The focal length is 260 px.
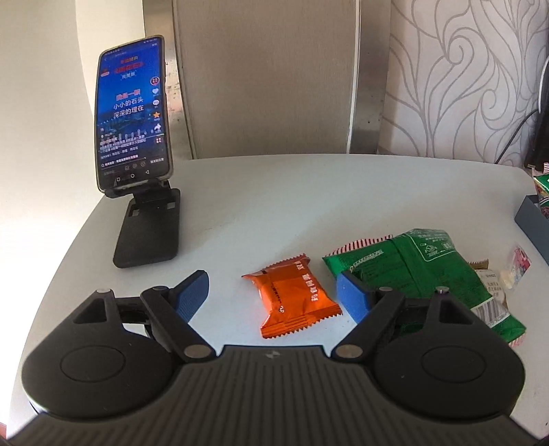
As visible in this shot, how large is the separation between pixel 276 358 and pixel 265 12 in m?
0.416

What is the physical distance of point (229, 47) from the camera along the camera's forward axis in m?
0.332

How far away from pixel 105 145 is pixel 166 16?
0.828 ft

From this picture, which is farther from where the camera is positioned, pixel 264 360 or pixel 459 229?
pixel 459 229

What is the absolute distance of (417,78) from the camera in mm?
389

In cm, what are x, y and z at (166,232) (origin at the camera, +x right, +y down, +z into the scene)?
(-10.5, 1.7, 23.4)

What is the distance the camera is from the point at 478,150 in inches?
18.52

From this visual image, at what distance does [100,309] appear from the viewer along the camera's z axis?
77 mm

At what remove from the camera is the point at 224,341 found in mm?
158

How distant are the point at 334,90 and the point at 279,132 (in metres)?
0.119

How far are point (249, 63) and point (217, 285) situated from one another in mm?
331

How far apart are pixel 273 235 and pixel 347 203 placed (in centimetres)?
9.3

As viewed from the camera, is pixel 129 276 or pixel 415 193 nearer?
pixel 129 276

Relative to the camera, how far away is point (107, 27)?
312mm

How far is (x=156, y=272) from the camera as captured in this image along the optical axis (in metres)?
0.203

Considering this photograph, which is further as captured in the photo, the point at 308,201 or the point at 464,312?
the point at 308,201

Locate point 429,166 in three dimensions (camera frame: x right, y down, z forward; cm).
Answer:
(24.4, -7.6, 34.5)

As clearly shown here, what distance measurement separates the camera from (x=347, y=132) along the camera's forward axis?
0.420m

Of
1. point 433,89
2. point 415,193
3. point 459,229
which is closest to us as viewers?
point 459,229

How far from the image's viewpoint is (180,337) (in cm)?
6.6

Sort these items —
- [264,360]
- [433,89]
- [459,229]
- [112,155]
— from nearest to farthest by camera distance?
[264,360], [112,155], [459,229], [433,89]

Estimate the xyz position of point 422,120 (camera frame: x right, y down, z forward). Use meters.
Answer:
(0.308, -0.197, 0.444)

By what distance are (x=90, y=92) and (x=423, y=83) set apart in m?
0.687
